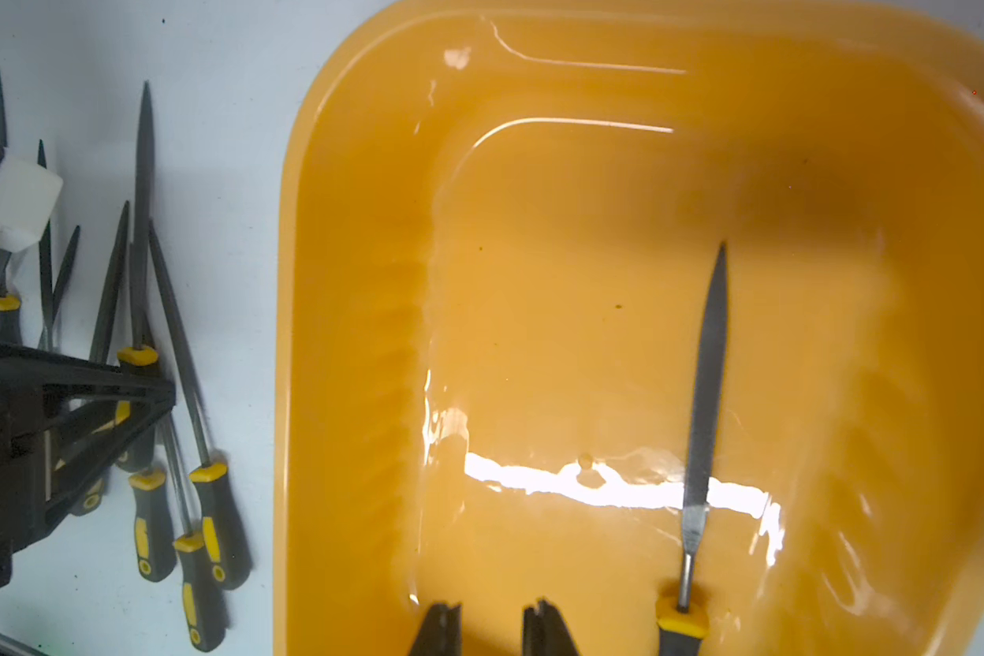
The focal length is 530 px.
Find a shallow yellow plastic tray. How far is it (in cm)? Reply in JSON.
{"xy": [536, 148], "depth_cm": 17.4}
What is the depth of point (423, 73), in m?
0.142
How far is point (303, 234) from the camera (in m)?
0.140
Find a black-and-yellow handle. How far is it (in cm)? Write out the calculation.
Position in the image: (200, 585)
Endpoints: (192, 533), (210, 649)
Apparent size = √((210 - 192)² + (649 - 533)²) = 117 px
Actual size ≈ 6.2 cm
Distance from the camera = focal length × actual size / apparent size = 530 × 6.2 / 117 = 28.1 cm
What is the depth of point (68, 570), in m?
0.350
